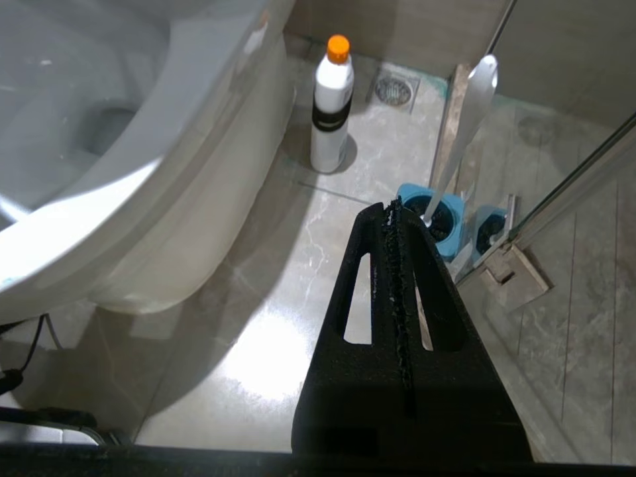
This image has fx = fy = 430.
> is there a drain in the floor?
yes, there is
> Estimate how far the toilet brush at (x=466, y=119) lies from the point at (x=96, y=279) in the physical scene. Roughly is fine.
15 in
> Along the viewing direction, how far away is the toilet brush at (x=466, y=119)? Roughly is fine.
17 in
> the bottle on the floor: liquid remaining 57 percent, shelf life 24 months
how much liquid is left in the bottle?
the bottle has 57 percent of its liquid left.
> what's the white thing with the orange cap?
a plastic bottle
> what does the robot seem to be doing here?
probably cleaning a toilet
